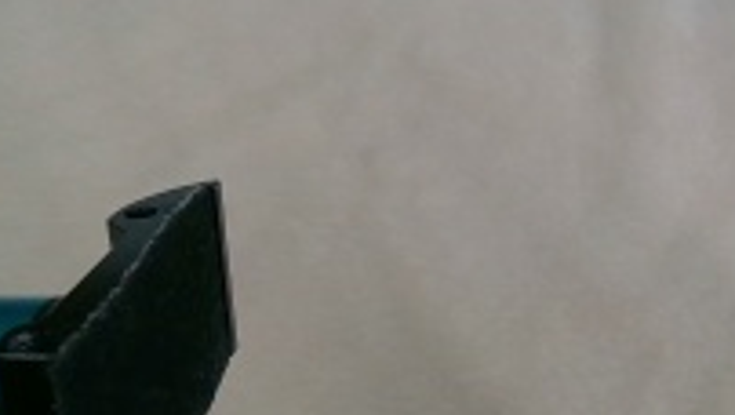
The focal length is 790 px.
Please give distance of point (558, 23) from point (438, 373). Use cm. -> 12.6
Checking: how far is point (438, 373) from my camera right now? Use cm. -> 21.2
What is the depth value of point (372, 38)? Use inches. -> 10.3
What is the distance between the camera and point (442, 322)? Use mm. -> 219
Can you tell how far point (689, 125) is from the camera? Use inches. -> 9.6
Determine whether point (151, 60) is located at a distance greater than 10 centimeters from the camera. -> Yes.
